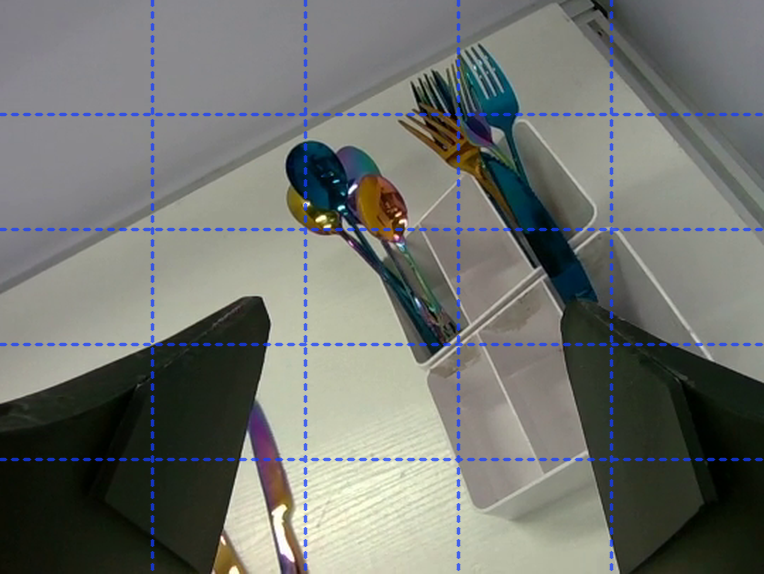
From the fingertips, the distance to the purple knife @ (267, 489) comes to 36.4 centimeters.
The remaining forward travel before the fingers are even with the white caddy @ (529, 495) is 1.4 centimeters.
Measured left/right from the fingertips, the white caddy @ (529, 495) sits 6.8 centimeters right.
